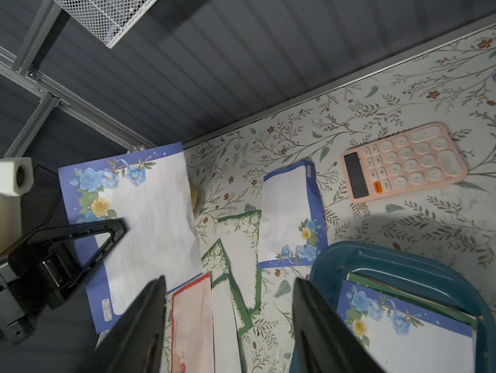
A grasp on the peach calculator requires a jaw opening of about 8.4cm.
